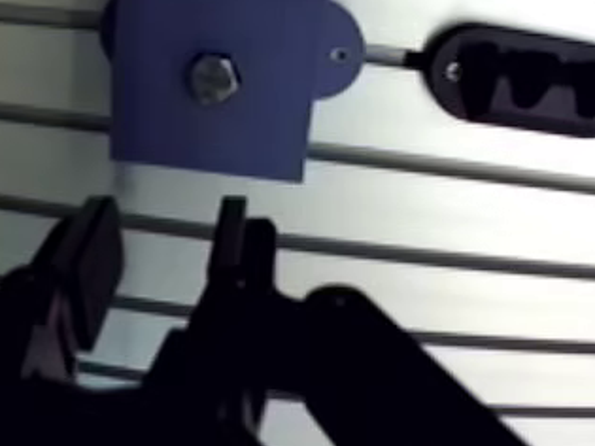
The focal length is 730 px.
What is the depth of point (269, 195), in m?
0.354
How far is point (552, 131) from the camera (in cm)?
32.2
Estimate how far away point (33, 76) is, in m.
0.333
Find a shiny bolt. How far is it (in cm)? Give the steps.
Location: (210, 76)
Opposite edges: (189, 80), (238, 80)
Apparent size = 238 - 189 = 49 px
Actual size: about 1.8 cm
Depth = focal length * actual size / apparent size = 730 * 1.8 / 49 = 26.8 cm
